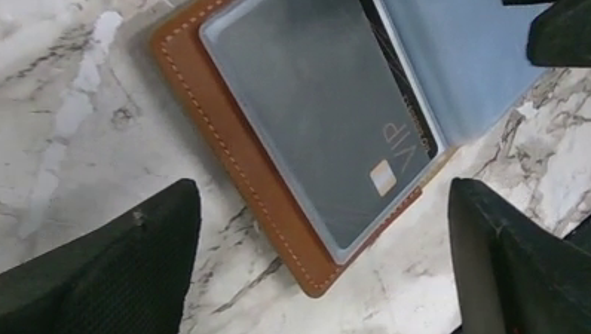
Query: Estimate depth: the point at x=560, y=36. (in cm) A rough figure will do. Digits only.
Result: 15
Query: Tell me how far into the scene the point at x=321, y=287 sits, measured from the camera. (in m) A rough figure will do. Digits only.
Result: 0.22
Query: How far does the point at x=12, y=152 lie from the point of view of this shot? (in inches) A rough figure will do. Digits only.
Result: 7
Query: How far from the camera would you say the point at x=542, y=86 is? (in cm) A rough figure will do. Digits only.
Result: 27
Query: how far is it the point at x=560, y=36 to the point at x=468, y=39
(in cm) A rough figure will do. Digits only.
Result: 8
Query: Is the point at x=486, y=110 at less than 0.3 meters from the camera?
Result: Yes.
